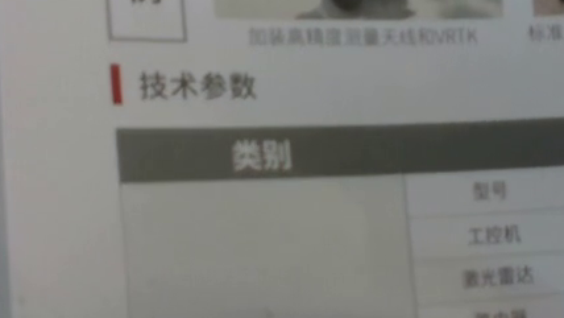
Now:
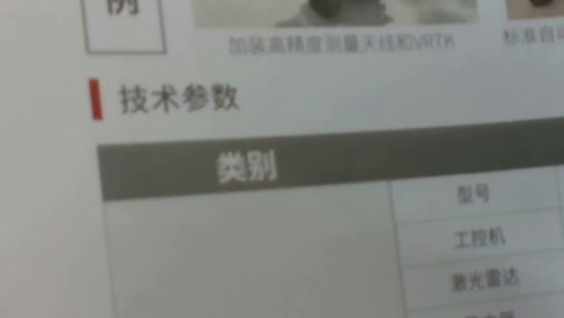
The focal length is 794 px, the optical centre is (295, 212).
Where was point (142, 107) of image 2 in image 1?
[161, 93]
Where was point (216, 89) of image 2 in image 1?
[234, 78]
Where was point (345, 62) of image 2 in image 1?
[365, 55]
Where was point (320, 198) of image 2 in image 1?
[335, 189]
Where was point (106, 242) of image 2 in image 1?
[121, 224]
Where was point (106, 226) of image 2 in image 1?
[121, 209]
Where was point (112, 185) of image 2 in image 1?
[130, 168]
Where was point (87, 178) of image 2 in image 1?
[105, 162]
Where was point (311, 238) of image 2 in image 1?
[324, 228]
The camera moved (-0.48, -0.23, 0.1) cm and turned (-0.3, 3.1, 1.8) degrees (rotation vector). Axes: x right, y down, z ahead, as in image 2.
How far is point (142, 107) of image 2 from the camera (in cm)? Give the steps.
Same point in image 1: (161, 93)
Lens distortion: small
Without the rotation = (161, 93) rotated by (0.3, -3.1, -1.8) degrees = (112, 92)
Parallax in x = 112 - 142 = -30 px
Pixels from centre = 112 - 295 = -183 px
Depth = (focal length · move right - pixels from centre · move ahead) / parallax = (794 · (-0.48) - (-183) · 0.1) / (-30) = (-381.12 - (-18.3)) / (-30) = -362.82 / (-30) = 12.1 cm
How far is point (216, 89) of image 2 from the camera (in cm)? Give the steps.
Same point in image 1: (234, 78)
Lens distortion: small
Without the rotation = (234, 78) rotated by (0.3, -3.1, -1.8) degrees = (186, 76)
Parallax in x = 186 - 216 = -30 px
Pixels from centre = 186 - 295 = -109 px
Depth = (focal length · move right - pixels from centre · move ahead) / parallax = (794 · (-0.48) - (-109) · 0.1) / (-30) = (-381.12 - (-10.9)) / (-30) = -370.22 / (-30) = 12.3 cm
